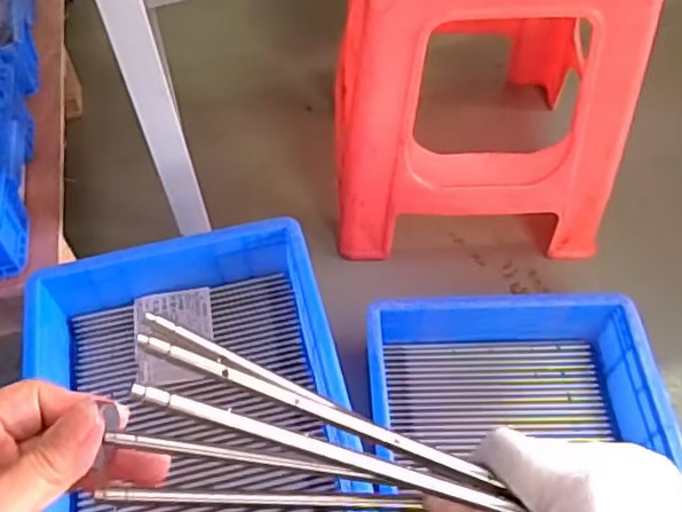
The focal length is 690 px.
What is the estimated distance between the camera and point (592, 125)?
2.563 feet

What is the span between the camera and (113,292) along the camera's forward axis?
0.791 metres

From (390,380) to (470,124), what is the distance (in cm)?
55.8

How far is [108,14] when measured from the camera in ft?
1.955

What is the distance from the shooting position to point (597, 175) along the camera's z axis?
2.753 feet

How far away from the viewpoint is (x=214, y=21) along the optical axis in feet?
4.580

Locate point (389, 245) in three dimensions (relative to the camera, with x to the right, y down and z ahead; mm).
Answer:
(64, -16, 946)

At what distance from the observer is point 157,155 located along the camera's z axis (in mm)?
750

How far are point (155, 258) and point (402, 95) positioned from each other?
326 mm

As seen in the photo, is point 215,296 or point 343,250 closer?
point 215,296

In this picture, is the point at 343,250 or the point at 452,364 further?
the point at 343,250

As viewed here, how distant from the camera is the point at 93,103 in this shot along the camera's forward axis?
1126 millimetres

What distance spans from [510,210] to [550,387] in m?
0.218

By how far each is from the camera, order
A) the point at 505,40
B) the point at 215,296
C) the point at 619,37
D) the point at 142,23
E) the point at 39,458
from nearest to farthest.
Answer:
the point at 39,458 < the point at 142,23 < the point at 619,37 < the point at 215,296 < the point at 505,40

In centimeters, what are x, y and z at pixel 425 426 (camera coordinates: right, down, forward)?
(9.3, 19.2, 81.7)

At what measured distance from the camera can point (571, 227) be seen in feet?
2.997

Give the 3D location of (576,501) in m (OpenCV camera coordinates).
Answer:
(0.093, 0.097, 0.295)

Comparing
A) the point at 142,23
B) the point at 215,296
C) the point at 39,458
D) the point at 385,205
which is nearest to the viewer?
the point at 39,458

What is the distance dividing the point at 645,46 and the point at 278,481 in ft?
1.910

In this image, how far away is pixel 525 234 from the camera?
0.993 meters

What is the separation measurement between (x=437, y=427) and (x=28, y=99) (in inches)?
29.51

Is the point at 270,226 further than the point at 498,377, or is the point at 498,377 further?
the point at 498,377

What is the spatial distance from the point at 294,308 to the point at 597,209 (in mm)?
399
